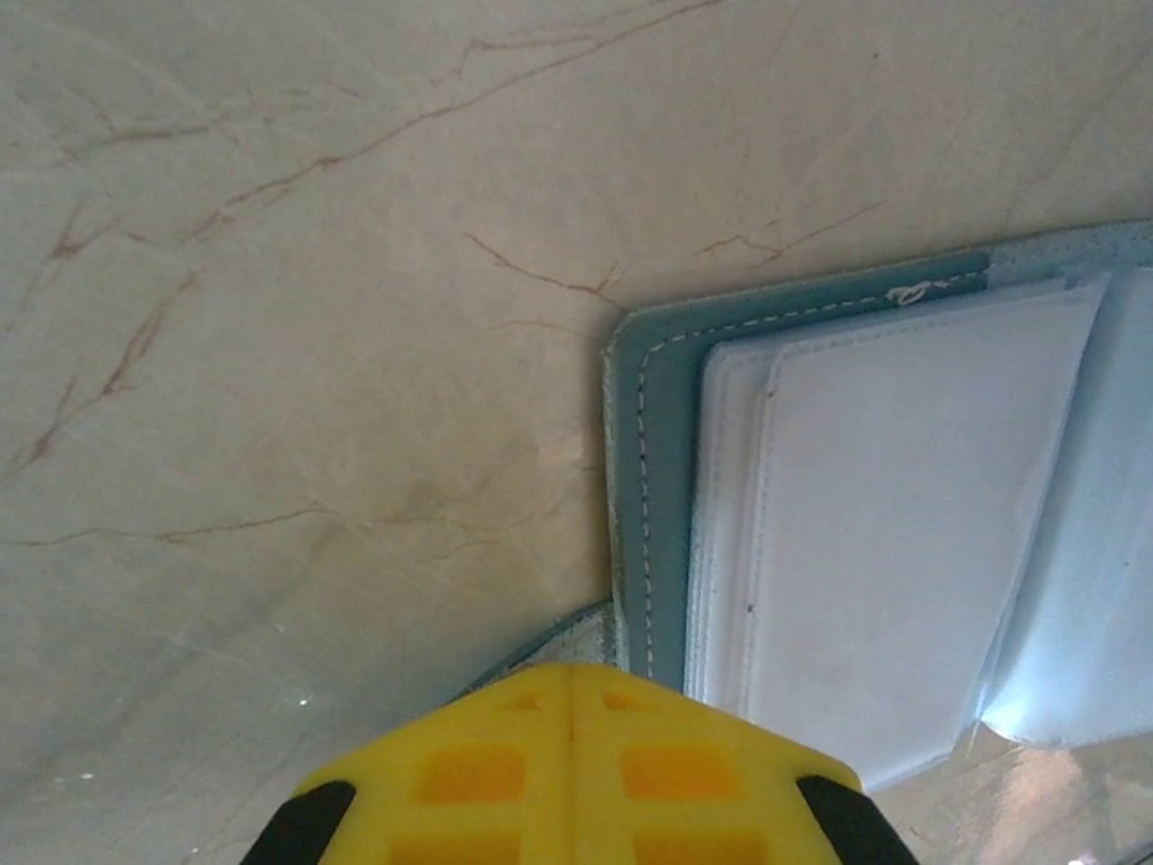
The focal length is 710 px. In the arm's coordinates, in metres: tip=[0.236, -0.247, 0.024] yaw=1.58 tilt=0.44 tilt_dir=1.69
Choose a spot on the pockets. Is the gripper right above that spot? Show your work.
Pockets: at (901, 523)
Where the gripper would land: (548, 665)
Error right in the image ≈ 0.051 m
Error up in the image ≈ 0.016 m
Image right, in the arm's axes = (cos(yaw), sin(yaw)) = (cos(1.58), sin(1.58)) = (-0.009, 1.000)
Image up, in the arm's axes = (-sin(yaw), cos(yaw)) = (-1.000, -0.009)
Move = error right * image right + error up * image up = 0.051 * (-0.009, 1.000) + 0.016 * (-1.000, -0.009) = (-0.016, 0.051) m
New position = tip + move = (0.236, -0.247) + (-0.016, 0.051) = (0.220, -0.196) m
Distance to move = sqrt((-0.016)^2 + 0.051^2) = 0.053 m
Lined up (within 0.02 m)? 0.053 >= 0.02, so no
